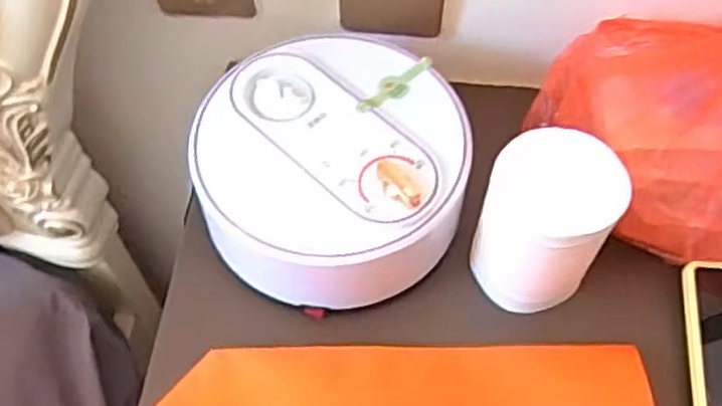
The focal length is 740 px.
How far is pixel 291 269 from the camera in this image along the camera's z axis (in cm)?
54.7

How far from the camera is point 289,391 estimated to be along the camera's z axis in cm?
51.0

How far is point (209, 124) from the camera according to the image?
533mm

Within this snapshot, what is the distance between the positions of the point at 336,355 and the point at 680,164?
0.880 ft

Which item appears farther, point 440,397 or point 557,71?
point 557,71

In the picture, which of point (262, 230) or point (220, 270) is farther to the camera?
point (220, 270)

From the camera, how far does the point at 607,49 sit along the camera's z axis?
561mm

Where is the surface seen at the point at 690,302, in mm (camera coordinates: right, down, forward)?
(242, 74, 544)

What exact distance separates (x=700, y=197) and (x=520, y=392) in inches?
7.20

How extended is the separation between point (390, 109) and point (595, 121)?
14.5cm

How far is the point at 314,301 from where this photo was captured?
54.3cm

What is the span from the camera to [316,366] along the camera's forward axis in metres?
0.518

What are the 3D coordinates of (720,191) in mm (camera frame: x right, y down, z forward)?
(244, -8, 503)

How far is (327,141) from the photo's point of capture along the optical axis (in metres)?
0.524

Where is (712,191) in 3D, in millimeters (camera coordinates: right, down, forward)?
(240, -8, 505)

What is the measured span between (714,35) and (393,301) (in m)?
0.301

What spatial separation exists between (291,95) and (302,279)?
13.5 cm

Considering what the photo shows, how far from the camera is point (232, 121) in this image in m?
0.533

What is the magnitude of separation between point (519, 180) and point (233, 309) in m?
0.229

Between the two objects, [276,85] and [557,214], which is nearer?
[557,214]

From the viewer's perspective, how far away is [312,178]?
0.509 meters
